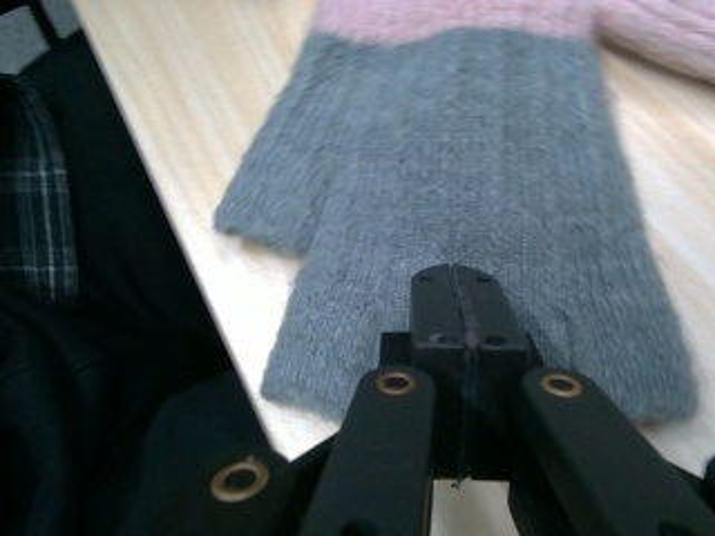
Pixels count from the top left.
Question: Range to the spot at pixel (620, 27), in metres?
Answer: About 0.131 m

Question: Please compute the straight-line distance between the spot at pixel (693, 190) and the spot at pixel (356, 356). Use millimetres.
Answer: About 94 mm

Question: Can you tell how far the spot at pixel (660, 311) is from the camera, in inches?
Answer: About 4.2 in

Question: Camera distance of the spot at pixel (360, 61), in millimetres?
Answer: About 155 mm

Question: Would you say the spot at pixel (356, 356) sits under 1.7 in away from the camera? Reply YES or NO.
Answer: NO

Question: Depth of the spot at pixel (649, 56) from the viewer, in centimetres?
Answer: About 13.0 cm

